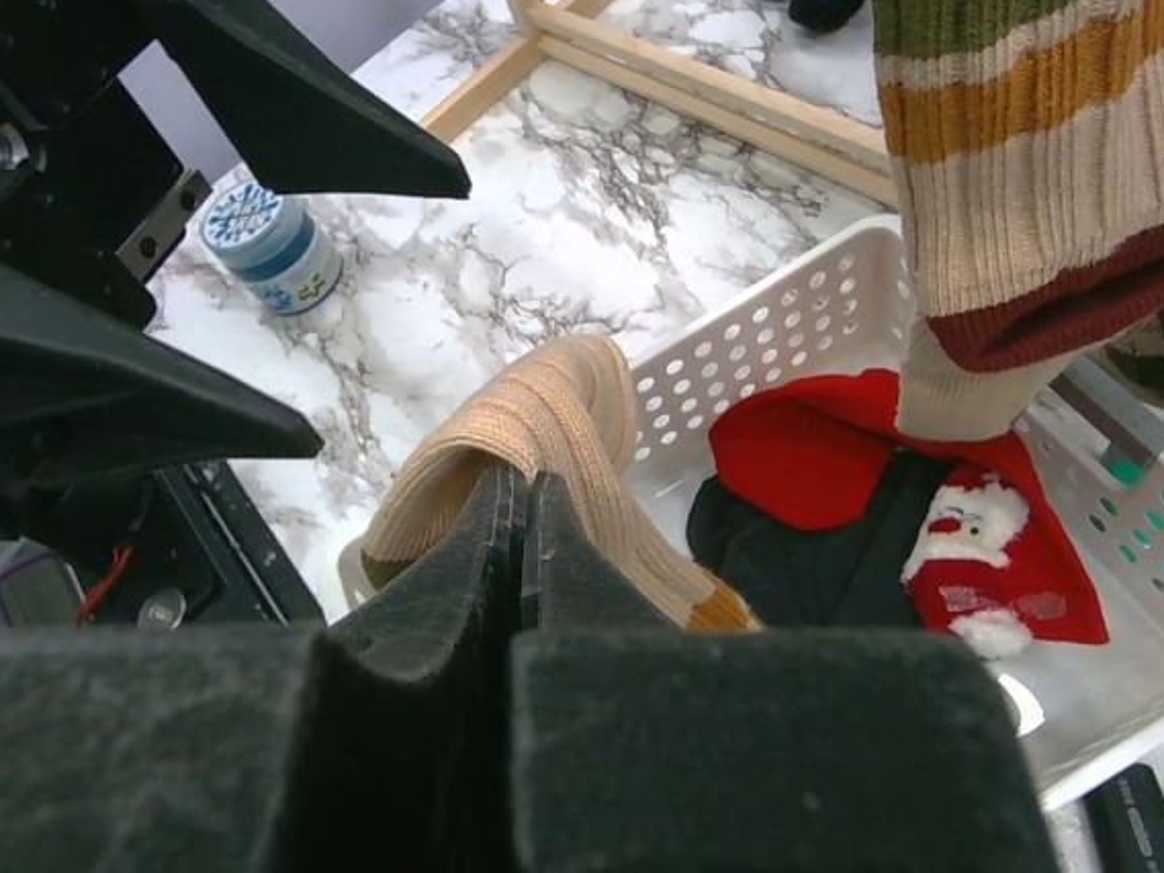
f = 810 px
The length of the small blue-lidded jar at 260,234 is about 9.1 centimetres.
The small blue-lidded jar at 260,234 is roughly 6.0 centimetres across.
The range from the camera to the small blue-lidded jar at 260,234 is 49.8 centimetres.
